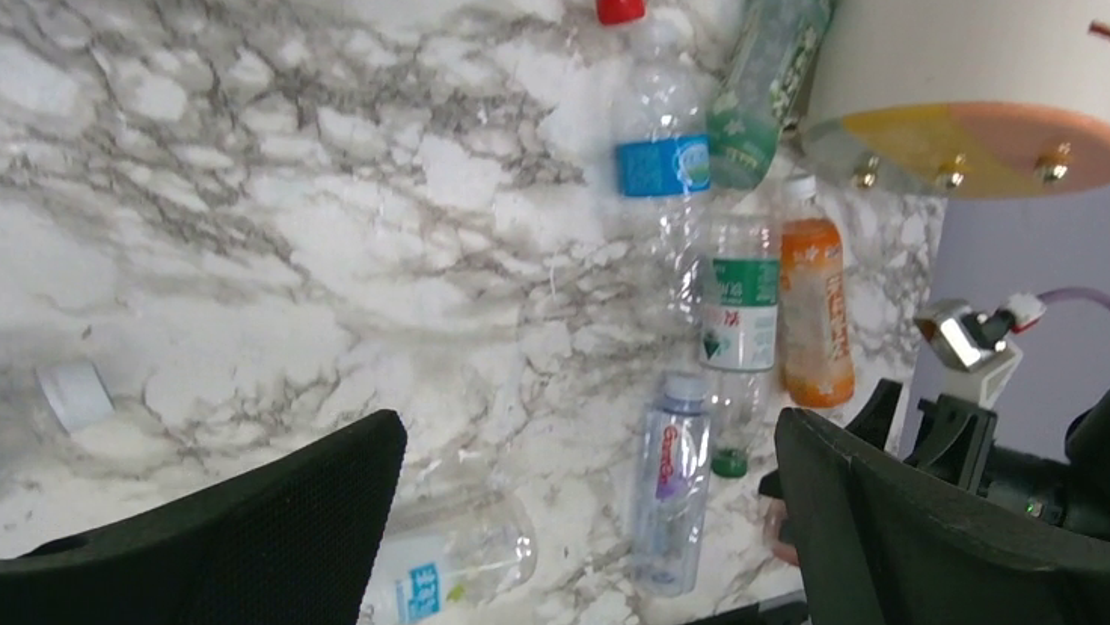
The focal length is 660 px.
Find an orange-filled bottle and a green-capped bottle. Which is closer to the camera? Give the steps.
Orange-filled bottle: pixel (815, 360), depth ≈ 61.0 cm
Green-capped bottle: pixel (789, 5), depth ≈ 50.3 cm
Depths: 50.3 < 61.0
Closer to the camera: green-capped bottle
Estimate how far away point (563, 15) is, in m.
0.441
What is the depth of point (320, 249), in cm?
36.8
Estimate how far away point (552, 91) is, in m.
0.446
